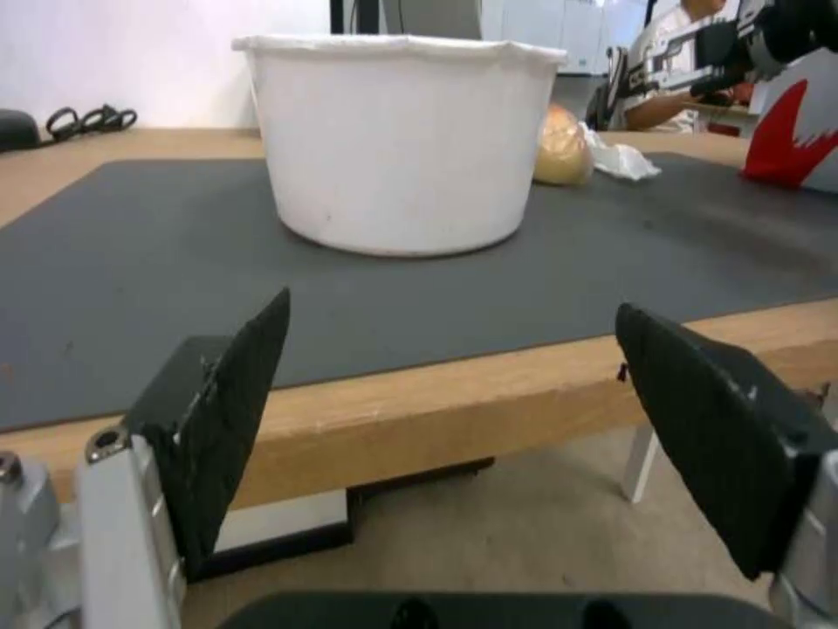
Operator: How long is the white bowl at (x=400, y=141)? Write numbers in words.
Robot: one hundred eighty millimetres
Operator: Find the distance between the white tissue at (x=621, y=160) and the camera. Write numbers in words.
Robot: five hundred eighteen millimetres
Operator: Tell me how far into the scene the white bowl at (x=400, y=141) sits, measured from the camera. Write numbers in words.
Robot: two hundred thirty-nine millimetres
